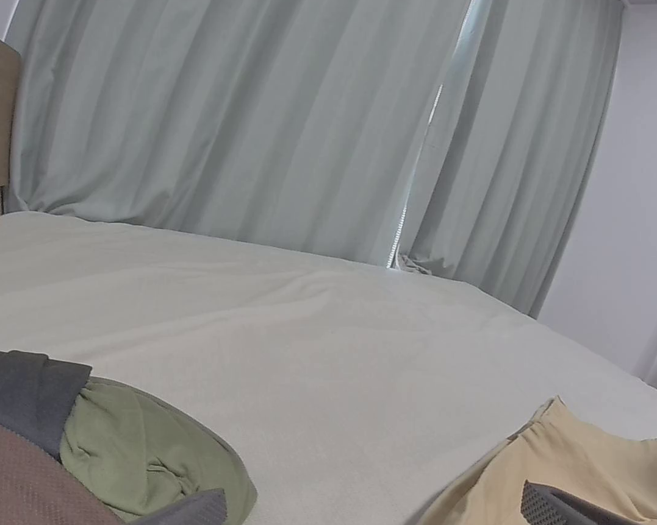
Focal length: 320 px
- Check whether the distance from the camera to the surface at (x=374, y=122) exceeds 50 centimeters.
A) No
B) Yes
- B) Yes
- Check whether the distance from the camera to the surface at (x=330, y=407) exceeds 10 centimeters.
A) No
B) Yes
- B) Yes
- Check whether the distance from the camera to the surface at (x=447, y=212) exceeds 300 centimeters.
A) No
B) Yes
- A) No
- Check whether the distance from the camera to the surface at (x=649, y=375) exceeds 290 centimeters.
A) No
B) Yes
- A) No
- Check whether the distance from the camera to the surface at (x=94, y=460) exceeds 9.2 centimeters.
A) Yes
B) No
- A) Yes
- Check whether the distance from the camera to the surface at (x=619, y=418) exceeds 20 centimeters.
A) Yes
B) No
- A) Yes
